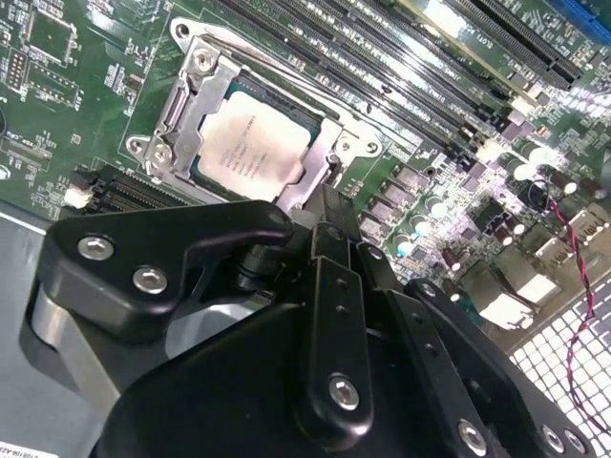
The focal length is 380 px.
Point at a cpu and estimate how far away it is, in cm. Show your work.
Location: (256, 143)
Edges: (204, 123), (299, 175)
Apparent size = √((299 - 204)² + (175 - 123)²) = 108 px
Real size ≈ 4.8 cm
Depth = focal length × real size / apparent size = 380 × 4.8 / 108 = 16.9 cm
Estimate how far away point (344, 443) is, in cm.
5.9
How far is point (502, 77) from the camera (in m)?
0.16
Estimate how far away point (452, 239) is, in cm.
20.6
